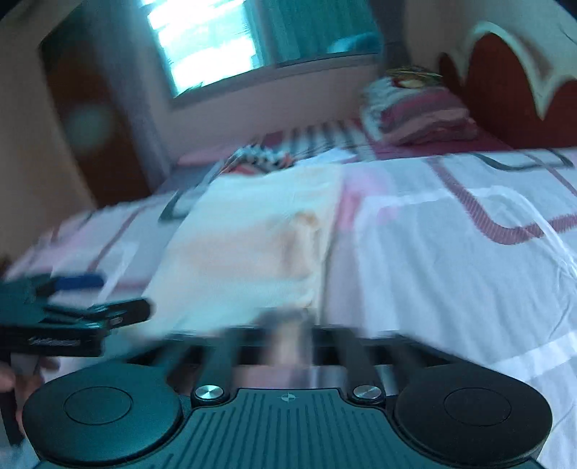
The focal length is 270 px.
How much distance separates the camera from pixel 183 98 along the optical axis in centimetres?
164.5

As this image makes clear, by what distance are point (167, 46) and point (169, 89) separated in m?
0.386

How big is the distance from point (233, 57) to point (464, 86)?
1.567 m

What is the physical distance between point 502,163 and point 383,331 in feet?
1.229

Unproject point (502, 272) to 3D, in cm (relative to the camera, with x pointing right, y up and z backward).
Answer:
(19.4, -2.0, -18.7)

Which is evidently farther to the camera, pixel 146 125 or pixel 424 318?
pixel 146 125

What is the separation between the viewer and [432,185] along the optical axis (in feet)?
1.025

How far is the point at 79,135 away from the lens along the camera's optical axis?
170.7cm

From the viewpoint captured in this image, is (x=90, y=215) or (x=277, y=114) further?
(x=277, y=114)

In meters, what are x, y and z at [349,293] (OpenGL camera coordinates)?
(0.051, -0.035, -0.217)

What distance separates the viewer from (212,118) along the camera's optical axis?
1711 millimetres

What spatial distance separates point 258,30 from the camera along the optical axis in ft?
4.522

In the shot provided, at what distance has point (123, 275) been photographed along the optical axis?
308mm

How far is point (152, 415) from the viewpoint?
4.4 cm

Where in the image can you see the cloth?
(251, 245)

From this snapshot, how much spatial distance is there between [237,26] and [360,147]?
1347 mm

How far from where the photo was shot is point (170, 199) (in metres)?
0.468

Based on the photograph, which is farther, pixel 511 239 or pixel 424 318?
pixel 511 239
